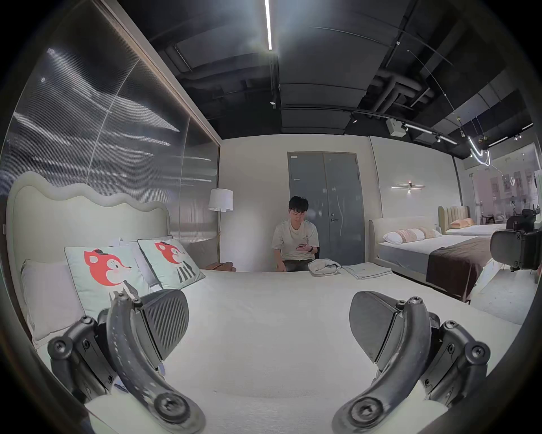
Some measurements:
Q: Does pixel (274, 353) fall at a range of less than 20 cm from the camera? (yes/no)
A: No
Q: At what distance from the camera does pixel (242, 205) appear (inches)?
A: It's about 113.6 in away.
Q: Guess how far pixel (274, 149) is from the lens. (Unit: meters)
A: About 2.961 m from the camera.
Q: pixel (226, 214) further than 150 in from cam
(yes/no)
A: No
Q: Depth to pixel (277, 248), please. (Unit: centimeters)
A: I'd estimate 168.7 cm.
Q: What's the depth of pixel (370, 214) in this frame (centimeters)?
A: Pixel (370, 214) sits about 276.0 cm away.
